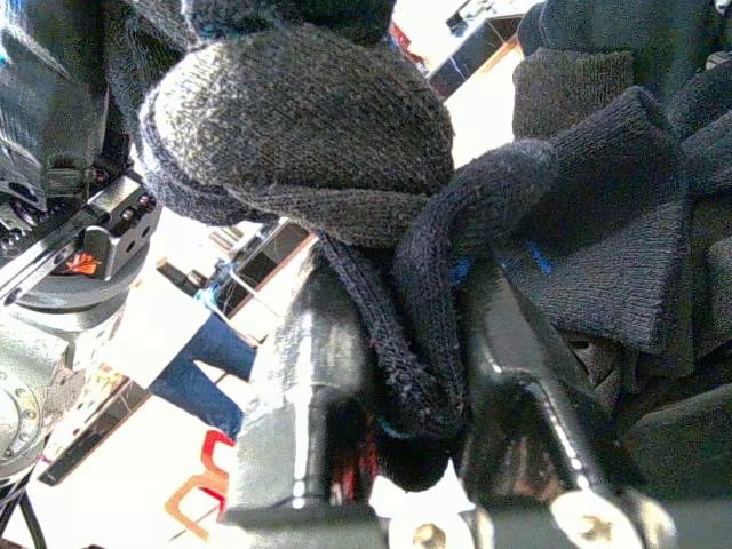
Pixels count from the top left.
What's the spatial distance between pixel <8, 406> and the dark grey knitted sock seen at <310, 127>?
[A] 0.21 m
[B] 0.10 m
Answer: [A] 0.21 m
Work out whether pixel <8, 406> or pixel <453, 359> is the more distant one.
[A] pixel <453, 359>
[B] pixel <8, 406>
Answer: [B] pixel <8, 406>
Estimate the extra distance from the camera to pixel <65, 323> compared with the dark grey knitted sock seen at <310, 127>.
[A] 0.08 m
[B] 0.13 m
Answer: [B] 0.13 m
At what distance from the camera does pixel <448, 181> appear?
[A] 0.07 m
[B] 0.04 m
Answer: [A] 0.07 m
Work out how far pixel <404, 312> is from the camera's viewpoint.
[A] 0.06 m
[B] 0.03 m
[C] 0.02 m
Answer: [A] 0.06 m
